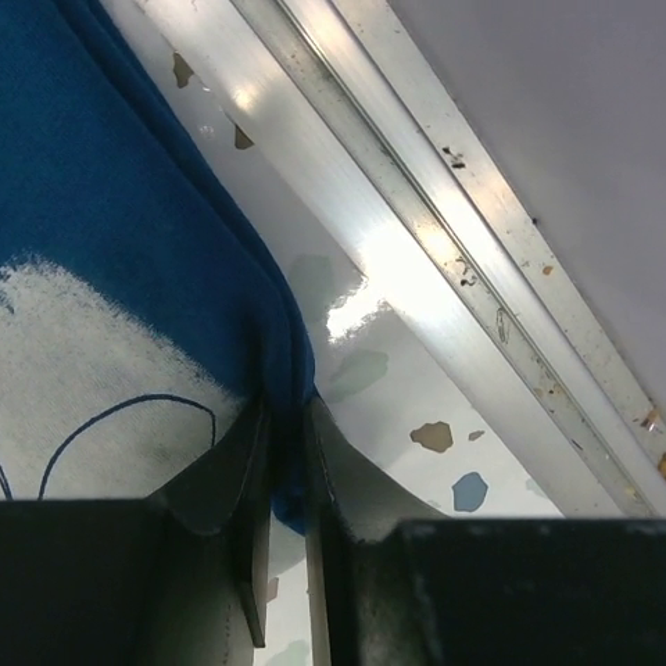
> Suppose you drive the end effector forward by 0.06 meters. Would you still come up short of the blue cloth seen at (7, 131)? Yes or no?
No.
> You're trying to reach the blue cloth. Move left or right? Reply in plain English.
To center on the blue cloth, the arm must translate left.
